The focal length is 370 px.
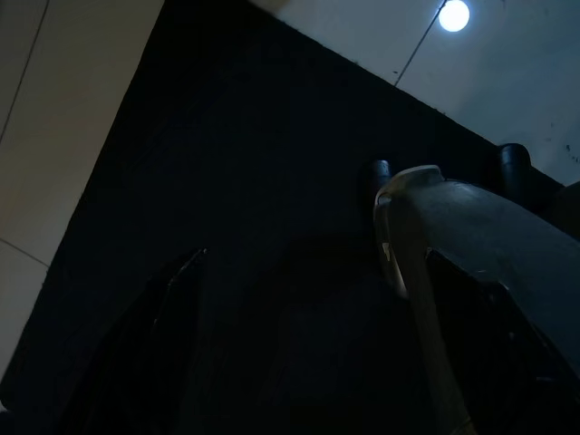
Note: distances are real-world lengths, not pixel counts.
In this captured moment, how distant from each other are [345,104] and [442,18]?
7.81 inches

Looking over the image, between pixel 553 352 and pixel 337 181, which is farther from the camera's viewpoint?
pixel 337 181

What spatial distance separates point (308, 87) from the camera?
59.8 centimetres

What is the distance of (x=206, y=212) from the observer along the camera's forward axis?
63.8cm

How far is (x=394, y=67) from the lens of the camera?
600 millimetres

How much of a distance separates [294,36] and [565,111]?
0.443 metres

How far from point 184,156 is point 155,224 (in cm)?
13.1

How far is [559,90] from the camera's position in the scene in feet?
1.881

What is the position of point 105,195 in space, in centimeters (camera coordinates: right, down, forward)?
(-33.1, -3.8, 65.0)

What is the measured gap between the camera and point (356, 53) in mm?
602

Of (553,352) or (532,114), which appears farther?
(532,114)

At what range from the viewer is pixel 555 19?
558mm

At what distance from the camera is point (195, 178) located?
633 millimetres

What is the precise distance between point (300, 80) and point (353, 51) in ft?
0.329

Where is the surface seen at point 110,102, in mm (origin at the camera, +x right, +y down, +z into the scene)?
(-309, -192, 620)

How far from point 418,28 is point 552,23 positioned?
0.645ft

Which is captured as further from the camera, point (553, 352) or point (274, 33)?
point (274, 33)

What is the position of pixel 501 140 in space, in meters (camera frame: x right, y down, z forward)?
(0.340, -0.125, 0.600)

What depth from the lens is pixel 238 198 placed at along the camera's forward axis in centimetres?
63.1

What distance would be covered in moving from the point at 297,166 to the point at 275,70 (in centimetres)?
15.9

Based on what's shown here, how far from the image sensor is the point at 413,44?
23.21 inches
